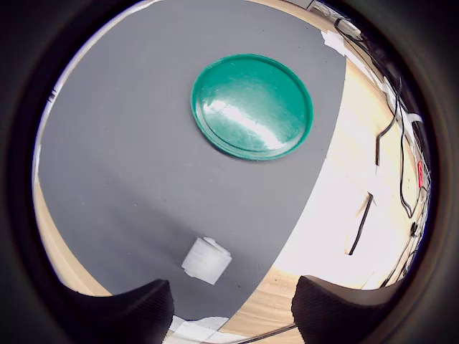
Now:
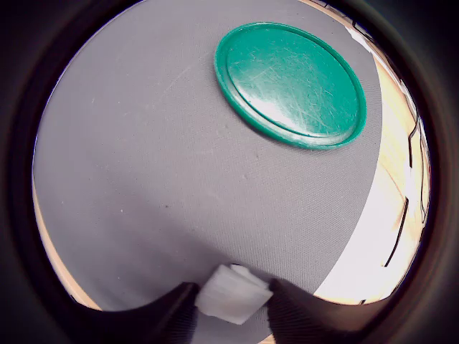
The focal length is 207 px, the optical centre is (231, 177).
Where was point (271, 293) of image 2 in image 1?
[230, 258]
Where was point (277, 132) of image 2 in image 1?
[231, 151]
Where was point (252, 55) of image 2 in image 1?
[218, 91]
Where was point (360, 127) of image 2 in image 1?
[303, 139]
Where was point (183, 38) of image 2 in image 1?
[168, 74]
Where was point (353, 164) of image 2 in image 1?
[297, 168]
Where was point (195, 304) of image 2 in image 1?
[182, 265]
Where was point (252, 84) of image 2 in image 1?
[217, 115]
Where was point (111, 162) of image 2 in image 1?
[123, 173]
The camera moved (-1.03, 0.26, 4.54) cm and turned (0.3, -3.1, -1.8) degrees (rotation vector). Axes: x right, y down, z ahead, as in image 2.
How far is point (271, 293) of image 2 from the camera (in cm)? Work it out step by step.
Same point in image 1: (230, 258)
Lens distortion: too large to triangulate
Depth ≈ 6.7 cm
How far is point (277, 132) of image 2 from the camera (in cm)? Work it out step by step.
Same point in image 1: (231, 151)
Lens distortion: small
Without the rotation = (231, 151) rotated by (-0.3, 3.1, 1.8) degrees = (243, 152)
Disparity in x = 243 − 277 = -34 px
Pixels from centre = 243 − 231 = 12 px
Depth = (focal length × move right − pixels from centre × move ahead) ÷ disparity = (207 × (-1.03) − 12 × 4.54) ÷ (-34) = (-213.21 − 54.48) ÷ (-34) = -267.69 ÷ (-34) = 7.9 cm
